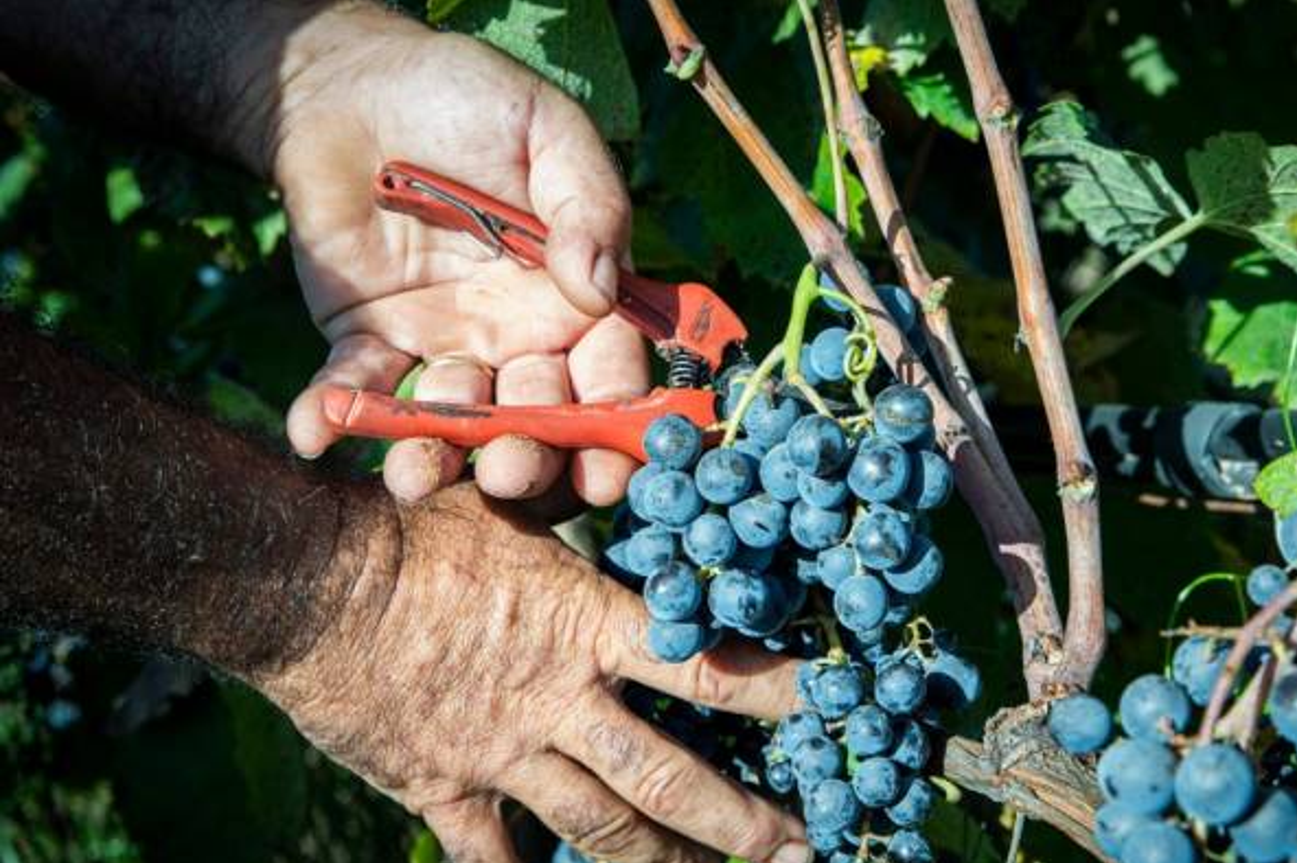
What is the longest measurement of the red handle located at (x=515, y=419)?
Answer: 13.0 centimeters
